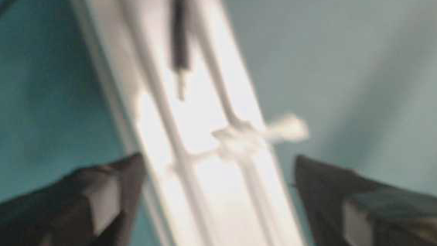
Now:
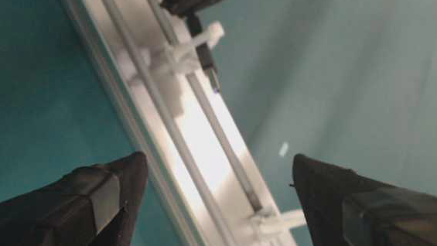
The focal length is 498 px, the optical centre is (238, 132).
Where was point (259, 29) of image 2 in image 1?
[347, 78]
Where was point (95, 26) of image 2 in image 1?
[122, 100]
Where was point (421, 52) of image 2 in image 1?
out of view
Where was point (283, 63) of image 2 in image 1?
[373, 124]
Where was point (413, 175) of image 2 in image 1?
out of view
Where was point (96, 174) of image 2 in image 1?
on the gripper
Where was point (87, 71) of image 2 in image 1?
[109, 147]
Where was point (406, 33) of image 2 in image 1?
out of view
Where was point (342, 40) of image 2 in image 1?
out of view
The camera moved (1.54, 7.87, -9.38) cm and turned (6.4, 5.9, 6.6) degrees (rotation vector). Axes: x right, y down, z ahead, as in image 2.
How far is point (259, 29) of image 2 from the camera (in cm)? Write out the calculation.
Match in image 1: (347, 78)
Lens distortion: small
Corrected for the turn = (347, 78) rotated by (-6.4, -5.9, -6.6) degrees = (290, 125)
Disparity in y = 125 - 29 = 96 px
Pixels from centre = 125 - 132 = -7 px
Depth = (focal length · move down - pixels from centre · move ahead) / disparity = (498 · 7.87 - (-7) · (-9.38)) / 96 = (3919.26 - 65.66) / 96 = 3853.6 / 96 = 40.1 cm
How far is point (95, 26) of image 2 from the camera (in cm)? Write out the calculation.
Match in image 1: (122, 100)
Lens distortion: small
Corrected for the turn = (122, 100) rotated by (-6.4, -5.9, -6.6) degrees = (67, 172)
Disparity in y = 172 - 26 = 146 px
Pixels from centre = 172 - 132 = 40 px
Depth = (focal length · move down - pixels from centre · move ahead) / disparity = (498 · 7.87 - 40 · (-9.38)) / 146 = (3919.26 - (-375.2)) / 146 = 4294.46 / 146 = 29.4 cm
